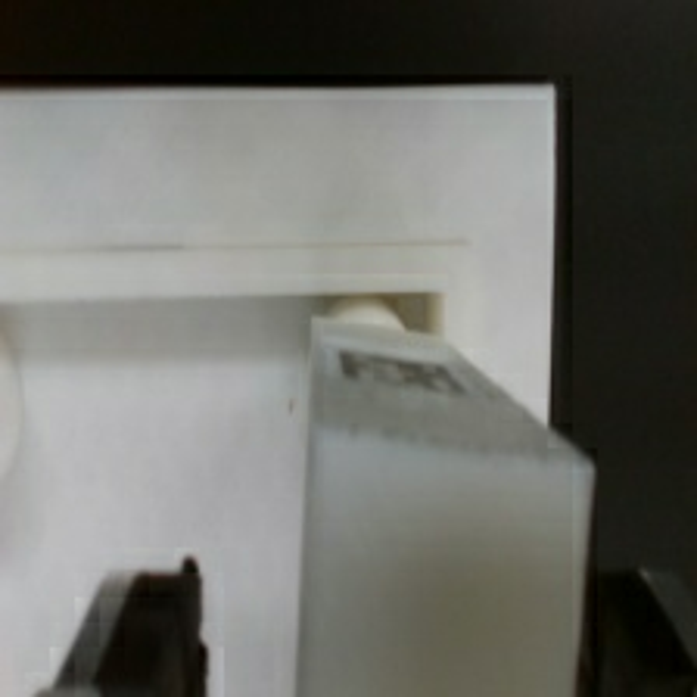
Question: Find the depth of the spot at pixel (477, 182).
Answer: 11.6 cm

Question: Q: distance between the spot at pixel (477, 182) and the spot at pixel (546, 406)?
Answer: 3.6 cm

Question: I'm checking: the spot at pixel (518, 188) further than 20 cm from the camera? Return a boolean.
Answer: false

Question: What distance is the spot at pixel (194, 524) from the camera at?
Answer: 14.8 cm

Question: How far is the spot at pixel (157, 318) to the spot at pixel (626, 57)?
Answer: 14.1 cm

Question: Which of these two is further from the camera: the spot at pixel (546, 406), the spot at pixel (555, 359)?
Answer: the spot at pixel (555, 359)

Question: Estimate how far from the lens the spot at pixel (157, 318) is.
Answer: 14.1 cm

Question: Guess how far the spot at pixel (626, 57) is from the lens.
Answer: 14.2 cm

